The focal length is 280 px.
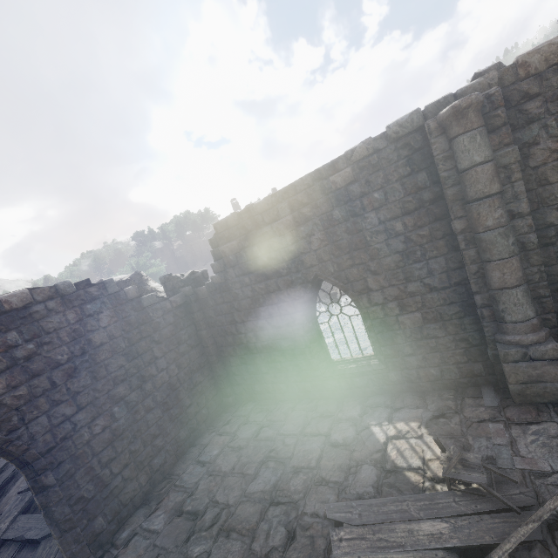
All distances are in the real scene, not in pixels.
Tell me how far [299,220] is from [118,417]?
24.9ft

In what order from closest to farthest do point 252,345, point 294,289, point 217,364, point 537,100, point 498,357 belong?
point 537,100 < point 498,357 < point 294,289 < point 252,345 < point 217,364

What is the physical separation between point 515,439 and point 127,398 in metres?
9.56

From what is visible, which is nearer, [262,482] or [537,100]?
[537,100]

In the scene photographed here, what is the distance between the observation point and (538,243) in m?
5.68

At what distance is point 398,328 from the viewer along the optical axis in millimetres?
7727

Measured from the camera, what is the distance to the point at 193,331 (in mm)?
10766

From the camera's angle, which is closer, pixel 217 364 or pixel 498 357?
pixel 498 357

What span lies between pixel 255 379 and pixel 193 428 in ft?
8.71

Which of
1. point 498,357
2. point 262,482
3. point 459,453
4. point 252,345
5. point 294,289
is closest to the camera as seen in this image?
point 459,453

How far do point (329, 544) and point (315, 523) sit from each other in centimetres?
51

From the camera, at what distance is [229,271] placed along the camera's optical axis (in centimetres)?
977

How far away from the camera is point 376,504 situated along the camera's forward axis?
15.3 ft

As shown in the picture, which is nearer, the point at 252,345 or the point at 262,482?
the point at 262,482

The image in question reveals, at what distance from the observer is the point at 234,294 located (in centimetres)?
995

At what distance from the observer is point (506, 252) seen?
5766 mm

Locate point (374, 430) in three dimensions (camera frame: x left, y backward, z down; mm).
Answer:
(-2490, -7277, 3946)

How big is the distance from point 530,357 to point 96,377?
10577 millimetres

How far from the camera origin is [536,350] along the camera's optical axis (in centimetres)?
584

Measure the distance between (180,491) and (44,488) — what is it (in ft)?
10.4

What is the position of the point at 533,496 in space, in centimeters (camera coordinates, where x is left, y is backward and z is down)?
(-415, -456, 355)

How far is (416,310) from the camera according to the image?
24.2 ft

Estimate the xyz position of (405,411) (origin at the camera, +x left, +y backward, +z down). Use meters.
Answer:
(-3.39, -7.45, 3.55)
